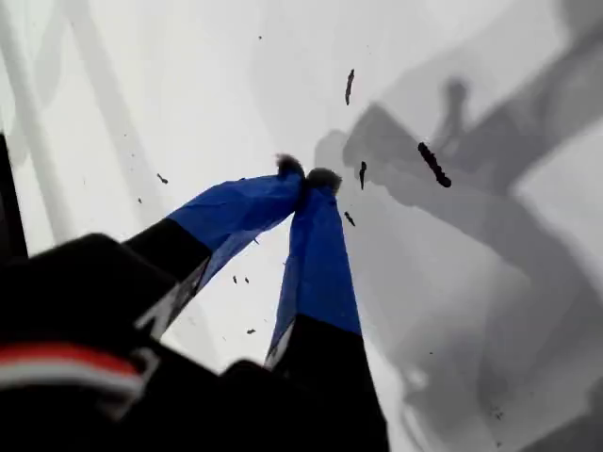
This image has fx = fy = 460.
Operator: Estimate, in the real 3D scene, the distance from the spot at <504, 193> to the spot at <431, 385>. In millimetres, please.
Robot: 85 millimeters
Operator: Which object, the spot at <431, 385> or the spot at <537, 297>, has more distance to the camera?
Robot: the spot at <431, 385>
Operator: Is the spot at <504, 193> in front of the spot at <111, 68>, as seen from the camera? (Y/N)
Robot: Y
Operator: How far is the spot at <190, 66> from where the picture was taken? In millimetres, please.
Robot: 247 millimeters
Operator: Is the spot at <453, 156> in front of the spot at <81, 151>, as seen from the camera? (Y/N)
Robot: Y
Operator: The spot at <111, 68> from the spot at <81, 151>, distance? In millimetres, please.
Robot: 95 millimeters
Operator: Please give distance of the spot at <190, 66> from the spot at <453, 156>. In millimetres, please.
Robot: 155 millimeters
